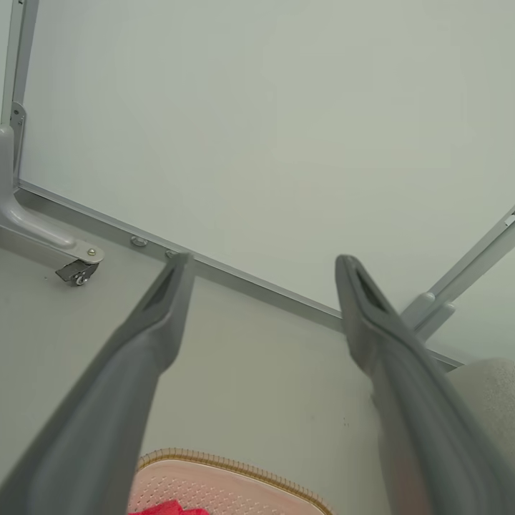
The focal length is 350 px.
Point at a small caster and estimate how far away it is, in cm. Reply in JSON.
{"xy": [77, 270], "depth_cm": 61.8}
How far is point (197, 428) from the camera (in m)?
0.555
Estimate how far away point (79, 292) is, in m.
0.640
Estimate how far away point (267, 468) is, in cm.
55.8
